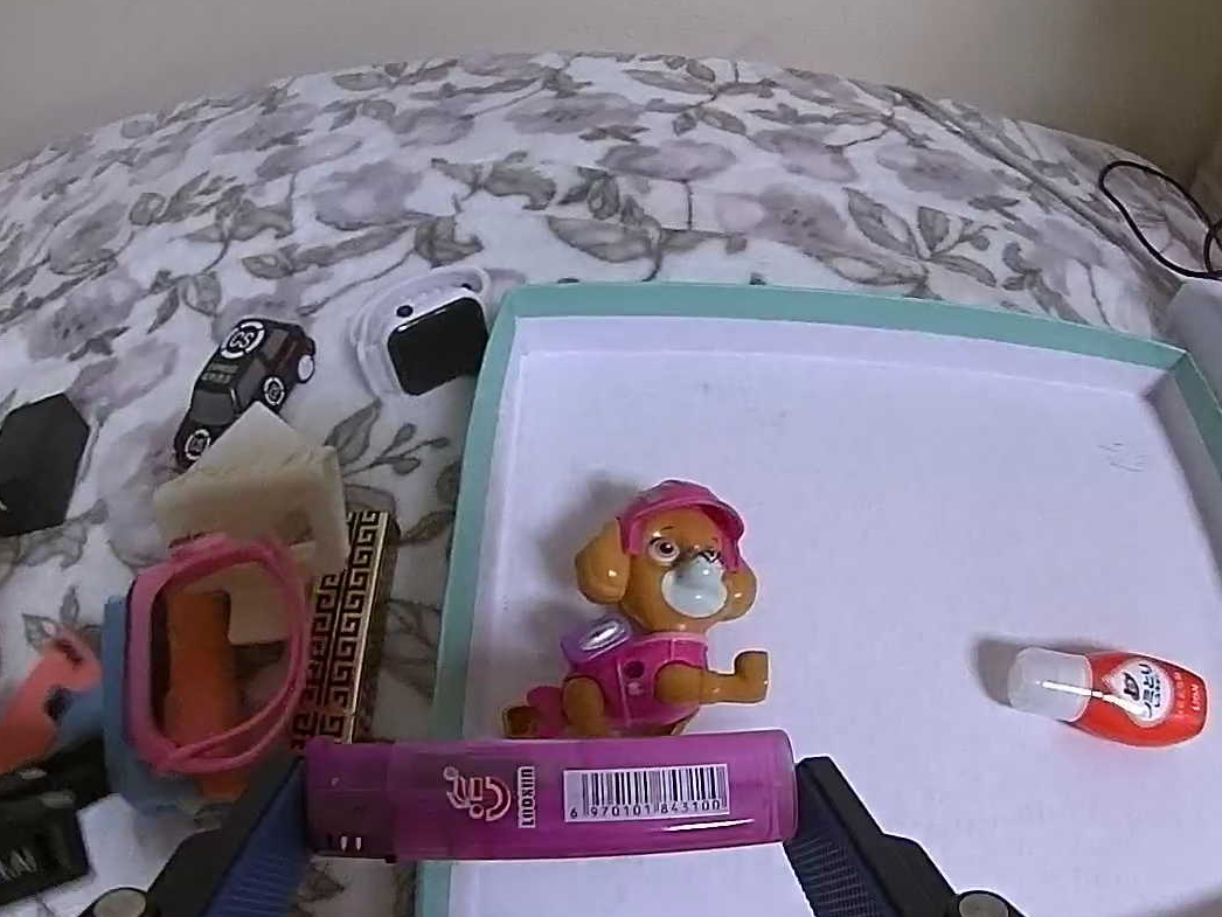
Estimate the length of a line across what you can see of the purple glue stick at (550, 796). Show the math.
True span ≈ 1.9 cm
Edges: (549, 739), (552, 860)
Apparent span = sqrt((552 - 549)^2 + (860 - 739)^2) = 121 px
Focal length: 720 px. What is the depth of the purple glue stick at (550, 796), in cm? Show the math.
Distance = focal length * true span / apparent span = 720 * 1.9 / 121 = 11.3 cm
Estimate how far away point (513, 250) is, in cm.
28.8
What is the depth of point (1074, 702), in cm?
15.8
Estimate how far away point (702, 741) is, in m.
0.111
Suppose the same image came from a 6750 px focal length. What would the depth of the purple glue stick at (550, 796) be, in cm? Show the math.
Distance = focal length * true span / apparent span = 6750 * 1.9 / 121 = 106.0 cm
